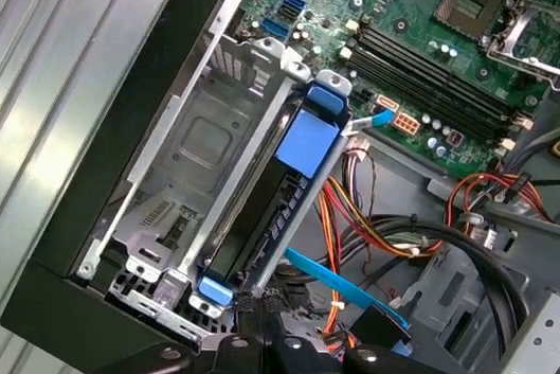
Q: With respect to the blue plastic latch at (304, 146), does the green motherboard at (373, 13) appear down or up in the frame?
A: Up
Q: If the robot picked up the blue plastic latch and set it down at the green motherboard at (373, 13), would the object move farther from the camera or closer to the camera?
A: Farther
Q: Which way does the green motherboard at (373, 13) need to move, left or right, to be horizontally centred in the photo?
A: Left
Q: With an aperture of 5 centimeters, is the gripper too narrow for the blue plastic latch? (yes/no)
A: No
